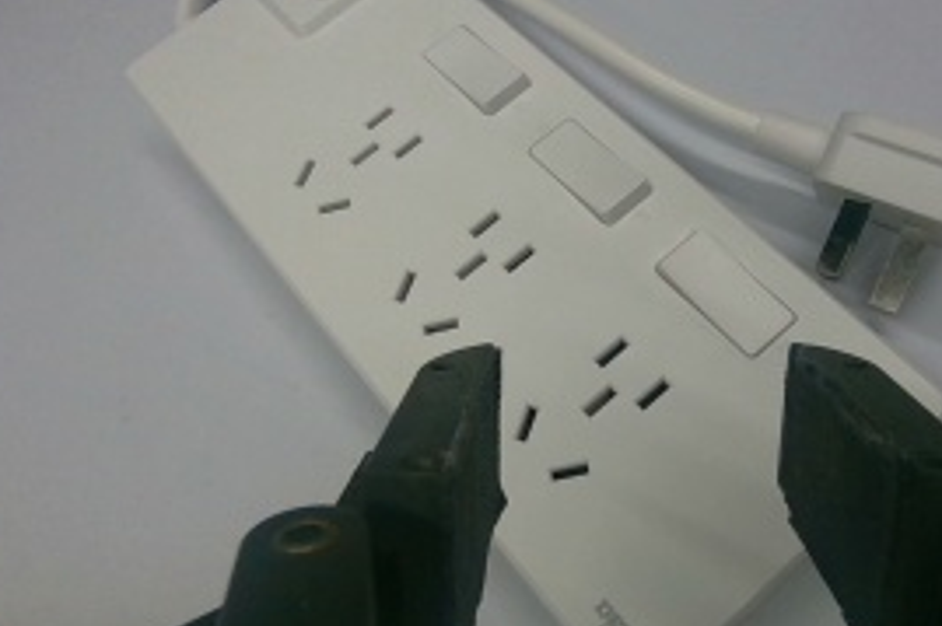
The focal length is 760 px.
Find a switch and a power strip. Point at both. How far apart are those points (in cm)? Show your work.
Switch: pixel (597, 176), depth ≈ 17.5 cm
Power strip: pixel (460, 211), depth ≈ 17.9 cm
Gap in the image plane ≈ 3.3 cm
Depth gap = 17.9 - 17.5 = 0.4 cm
Straight-line distance = √(gap in the image plane² + depth gap²) = √(3.3² + 0.4²) = 3.3 cm
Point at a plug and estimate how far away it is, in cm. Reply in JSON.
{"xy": [915, 180], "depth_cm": 15.5}
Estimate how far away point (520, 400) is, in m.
0.160
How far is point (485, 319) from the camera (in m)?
0.168
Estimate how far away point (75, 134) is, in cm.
23.8
